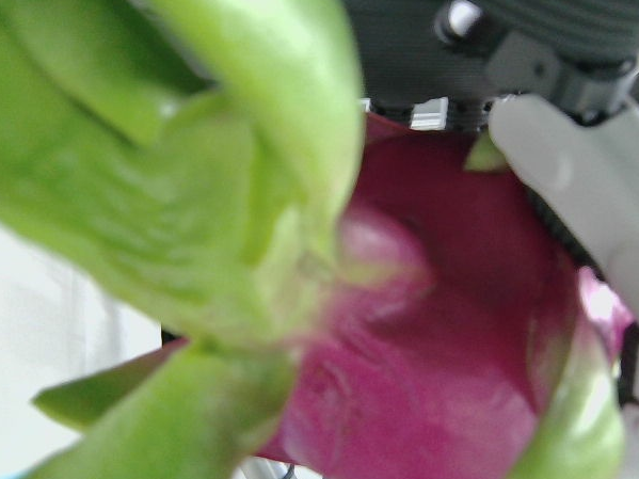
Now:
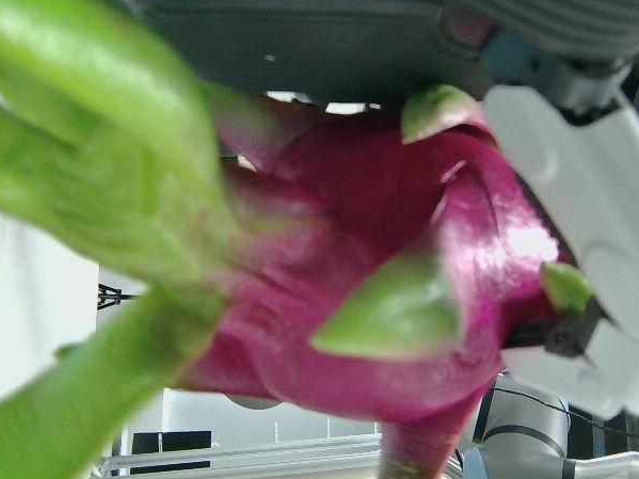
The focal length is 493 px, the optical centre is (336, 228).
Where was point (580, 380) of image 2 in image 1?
on the gripper
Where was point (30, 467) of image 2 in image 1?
out of view
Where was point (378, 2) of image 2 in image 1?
moved
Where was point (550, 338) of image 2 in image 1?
on the gripper
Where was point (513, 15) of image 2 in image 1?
on the gripper
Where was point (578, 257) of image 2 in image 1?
on the gripper
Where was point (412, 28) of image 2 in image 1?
on the gripper
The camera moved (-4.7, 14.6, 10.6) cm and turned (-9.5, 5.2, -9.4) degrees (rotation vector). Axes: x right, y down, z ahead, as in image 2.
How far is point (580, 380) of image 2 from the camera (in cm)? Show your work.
In image 1: it moves with the camera, so can't triangulate
Depth: about 10.5 cm
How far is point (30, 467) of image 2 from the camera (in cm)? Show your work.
In image 1: out of view, so can't triangulate
Depth: about 12.5 cm
